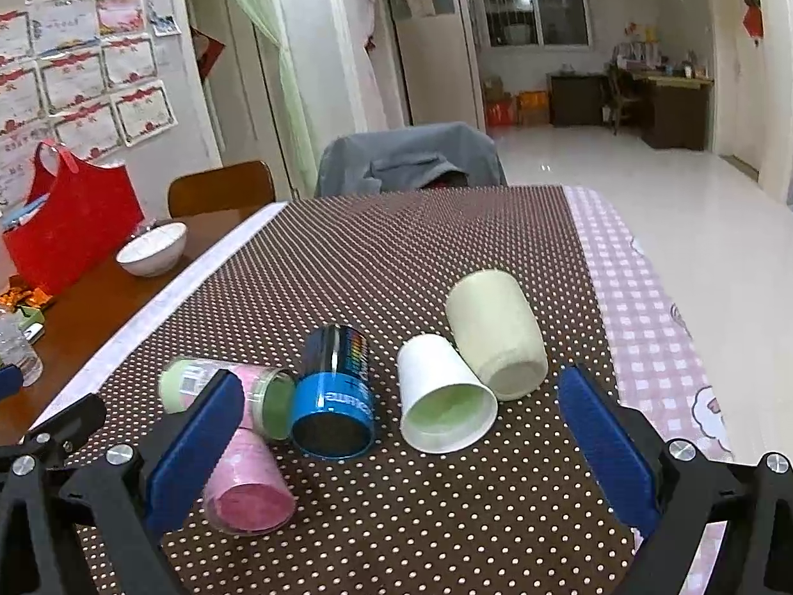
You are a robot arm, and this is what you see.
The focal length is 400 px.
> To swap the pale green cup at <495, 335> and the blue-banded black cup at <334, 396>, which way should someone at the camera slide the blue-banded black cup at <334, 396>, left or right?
Right.
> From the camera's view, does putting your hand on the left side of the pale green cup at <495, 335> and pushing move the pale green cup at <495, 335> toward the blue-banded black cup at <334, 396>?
No.
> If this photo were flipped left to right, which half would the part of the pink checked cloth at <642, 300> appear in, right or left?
Left.
